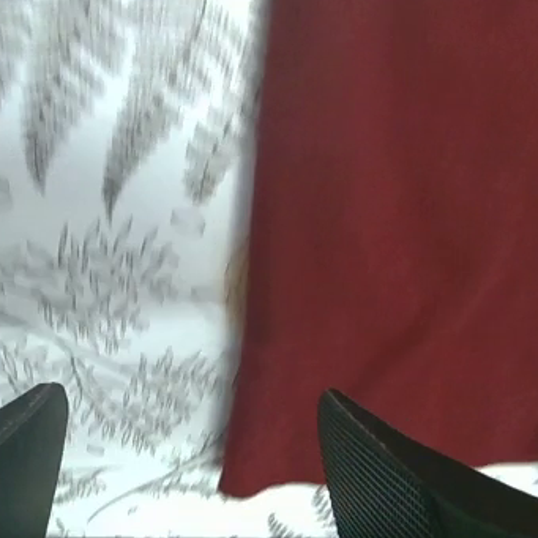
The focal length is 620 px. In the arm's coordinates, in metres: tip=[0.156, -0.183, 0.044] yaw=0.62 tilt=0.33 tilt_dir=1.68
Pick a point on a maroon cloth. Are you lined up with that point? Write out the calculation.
Maroon cloth: at (478, 256)
Spot straight below the gripper: (167, 324)
Offset right in the image ≈ 0.090 m
Offset up in the image ≈ 0.017 m
Image right, in the arm's axes = (cos(yaw), sin(yaw)) = (cos(0.62), sin(0.62)) = (0.814, 0.581)
Image up, in the arm's axes = (-sin(yaw), cos(yaw)) = (-0.581, 0.814)
Move = offset right * image right + offset up * image up = 0.090 * (0.814, 0.581) + 0.017 * (-0.581, 0.814) = (0.063, 0.066) m
Target = tip + move = (0.156, -0.183) + (0.063, 0.066) = (0.219, -0.117) m
Length of the move = sqrt(0.063^2 + 0.066^2) = 0.091 m
Lined up (within 0.02 m)? 0.091 >= 0.02, so no
